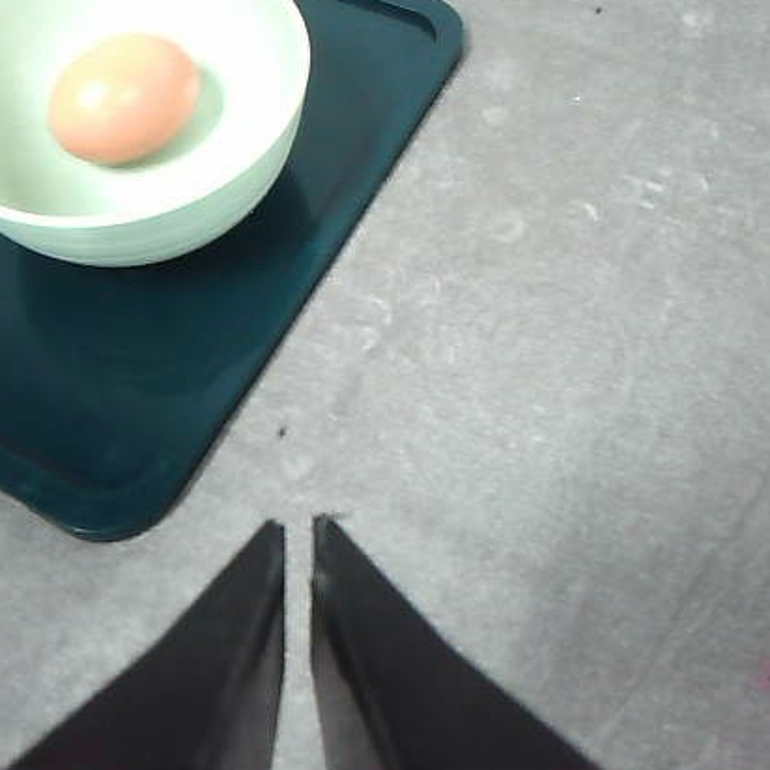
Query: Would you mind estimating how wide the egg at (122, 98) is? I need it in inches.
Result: 2.2 in
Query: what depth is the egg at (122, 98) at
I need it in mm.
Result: 301 mm
